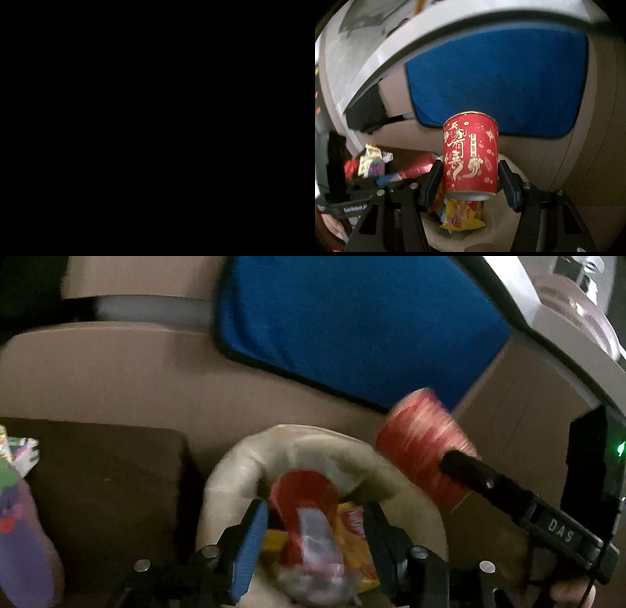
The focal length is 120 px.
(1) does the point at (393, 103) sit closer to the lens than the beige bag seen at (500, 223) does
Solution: No
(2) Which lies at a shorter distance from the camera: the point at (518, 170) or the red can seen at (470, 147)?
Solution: The red can seen at (470, 147)
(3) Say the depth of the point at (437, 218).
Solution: 18.1cm
